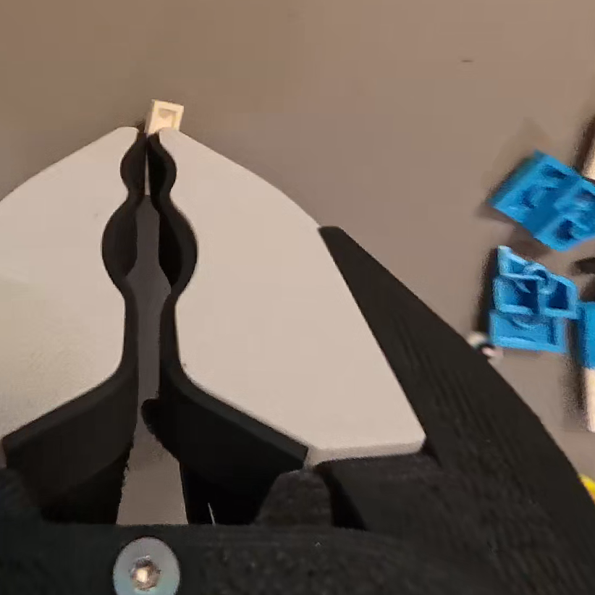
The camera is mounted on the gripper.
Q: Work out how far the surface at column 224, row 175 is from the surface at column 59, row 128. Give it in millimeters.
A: 71mm
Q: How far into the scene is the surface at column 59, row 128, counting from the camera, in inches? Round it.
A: 6in
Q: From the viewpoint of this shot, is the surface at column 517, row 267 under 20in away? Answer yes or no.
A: Yes
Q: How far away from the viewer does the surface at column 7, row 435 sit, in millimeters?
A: 63mm
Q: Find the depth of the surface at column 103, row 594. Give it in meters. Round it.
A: 0.05m
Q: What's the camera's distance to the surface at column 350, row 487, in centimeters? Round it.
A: 7cm
